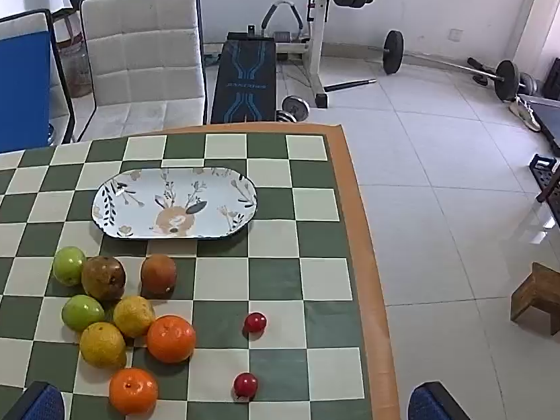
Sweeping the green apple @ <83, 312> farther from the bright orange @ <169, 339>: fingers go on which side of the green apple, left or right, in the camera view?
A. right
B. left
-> A
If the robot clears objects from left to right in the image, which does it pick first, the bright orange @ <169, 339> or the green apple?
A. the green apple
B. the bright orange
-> A
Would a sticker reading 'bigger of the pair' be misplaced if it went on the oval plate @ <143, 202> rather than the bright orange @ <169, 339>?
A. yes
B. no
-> B
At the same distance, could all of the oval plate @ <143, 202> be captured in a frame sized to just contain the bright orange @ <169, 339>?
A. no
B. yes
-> A
